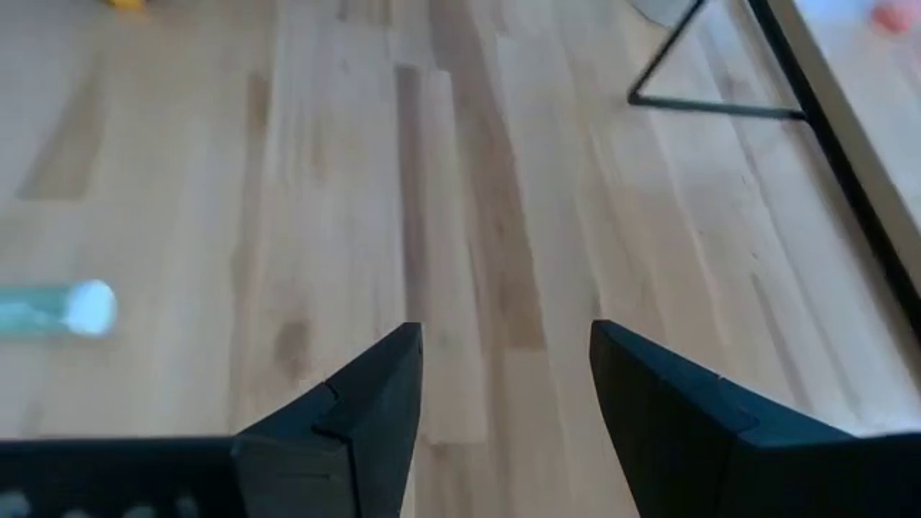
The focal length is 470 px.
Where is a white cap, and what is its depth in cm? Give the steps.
Pixel: (91, 314)
Edges: (86, 336), (96, 280)
Span in the image = sqrt((96 - 86)^2 + (336 - 280)^2) = 57 px
Actual span ≈ 2.8 cm
Depth = focal length * actual span / span in the image = 470 * 2.8 / 57 = 23.1 cm
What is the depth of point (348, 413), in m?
0.06
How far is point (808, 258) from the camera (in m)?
0.38
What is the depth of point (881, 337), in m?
0.36
